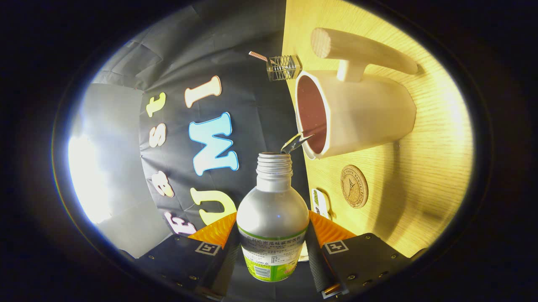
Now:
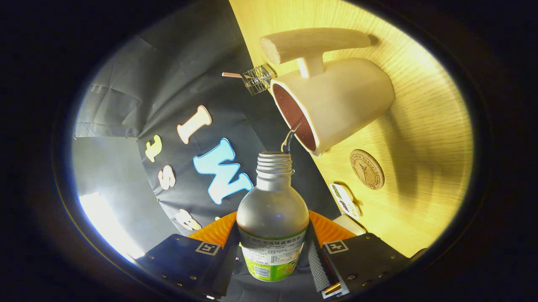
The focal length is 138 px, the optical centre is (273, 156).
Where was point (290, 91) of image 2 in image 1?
[320, 87]
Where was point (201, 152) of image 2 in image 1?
[200, 119]
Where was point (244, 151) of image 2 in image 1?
[242, 131]
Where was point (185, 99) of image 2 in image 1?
[204, 66]
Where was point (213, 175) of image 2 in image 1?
[204, 145]
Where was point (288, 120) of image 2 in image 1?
[301, 116]
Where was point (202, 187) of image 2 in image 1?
[189, 154]
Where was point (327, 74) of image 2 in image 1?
[362, 85]
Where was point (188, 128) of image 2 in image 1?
[195, 93]
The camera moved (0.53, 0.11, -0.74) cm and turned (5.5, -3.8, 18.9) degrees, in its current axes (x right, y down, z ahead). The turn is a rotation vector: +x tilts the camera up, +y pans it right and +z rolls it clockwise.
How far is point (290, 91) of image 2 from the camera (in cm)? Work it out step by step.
Match in image 1: (320, 87)
Lens distortion: too large to triangulate
Estimated depth ~ 7.3 cm
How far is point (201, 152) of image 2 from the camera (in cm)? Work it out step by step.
Match in image 1: (200, 119)
Lens distortion: too large to triangulate
Estimated depth ~ 74.3 cm
